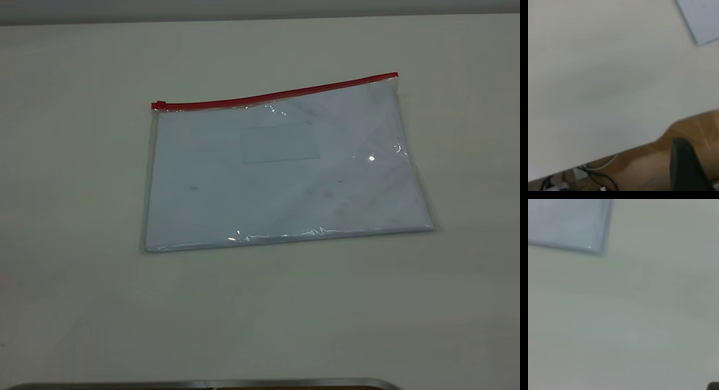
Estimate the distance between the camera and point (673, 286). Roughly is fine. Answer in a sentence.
Point (673, 286) sits 19 in from the camera.

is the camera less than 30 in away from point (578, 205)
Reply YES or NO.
YES

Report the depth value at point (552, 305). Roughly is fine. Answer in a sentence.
The scene depth at point (552, 305) is 19 in.

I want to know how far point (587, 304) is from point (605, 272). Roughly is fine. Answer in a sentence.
Between point (587, 304) and point (605, 272), the distance is 2 in.

